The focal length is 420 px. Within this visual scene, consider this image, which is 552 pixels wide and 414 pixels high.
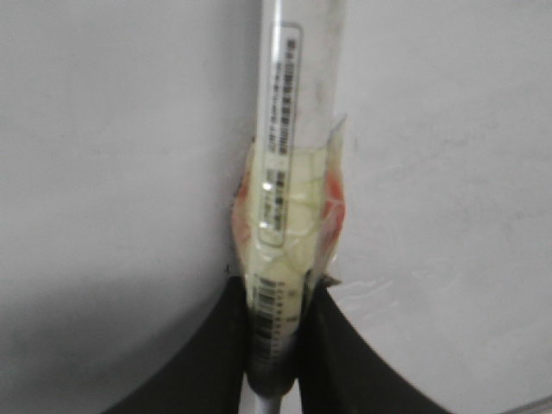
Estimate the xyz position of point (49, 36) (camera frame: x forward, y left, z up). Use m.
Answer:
(0.094, 0.050, 0.034)

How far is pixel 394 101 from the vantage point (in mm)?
117

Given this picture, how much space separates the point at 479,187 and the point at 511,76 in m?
0.034

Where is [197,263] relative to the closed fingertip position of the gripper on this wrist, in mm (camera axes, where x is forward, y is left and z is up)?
(7, 22, 12)

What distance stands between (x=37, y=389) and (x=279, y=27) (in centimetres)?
12.7

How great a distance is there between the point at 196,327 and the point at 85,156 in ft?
0.200

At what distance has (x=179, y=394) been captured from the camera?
0.064 metres

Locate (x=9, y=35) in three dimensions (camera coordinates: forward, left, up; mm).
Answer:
(93, 58, 33)

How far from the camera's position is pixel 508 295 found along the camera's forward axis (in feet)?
0.517

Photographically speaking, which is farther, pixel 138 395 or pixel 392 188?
pixel 392 188

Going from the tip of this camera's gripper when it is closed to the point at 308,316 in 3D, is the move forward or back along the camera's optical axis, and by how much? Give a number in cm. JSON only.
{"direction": "back", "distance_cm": 2.0}

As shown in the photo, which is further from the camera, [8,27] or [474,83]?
[474,83]

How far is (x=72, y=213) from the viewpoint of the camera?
11.1cm

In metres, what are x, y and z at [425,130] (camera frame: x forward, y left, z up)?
(0.123, -0.043, 0.017)

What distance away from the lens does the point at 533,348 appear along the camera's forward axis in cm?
17.4

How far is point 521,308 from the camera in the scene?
0.532ft

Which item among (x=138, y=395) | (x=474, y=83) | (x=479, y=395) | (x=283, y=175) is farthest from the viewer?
(x=479, y=395)

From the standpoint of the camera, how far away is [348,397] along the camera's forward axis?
65 millimetres

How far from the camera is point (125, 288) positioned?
12.3 cm

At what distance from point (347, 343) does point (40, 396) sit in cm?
10.4

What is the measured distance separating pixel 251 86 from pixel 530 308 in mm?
137

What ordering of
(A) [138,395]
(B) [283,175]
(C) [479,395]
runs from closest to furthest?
(A) [138,395]
(B) [283,175]
(C) [479,395]

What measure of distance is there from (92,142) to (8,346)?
0.067 m

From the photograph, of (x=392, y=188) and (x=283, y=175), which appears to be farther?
(x=392, y=188)

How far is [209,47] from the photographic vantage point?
10.0 centimetres

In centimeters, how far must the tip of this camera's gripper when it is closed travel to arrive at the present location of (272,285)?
2.5

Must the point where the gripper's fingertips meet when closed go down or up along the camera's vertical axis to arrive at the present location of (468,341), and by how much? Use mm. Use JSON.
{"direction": "down", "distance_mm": 24}
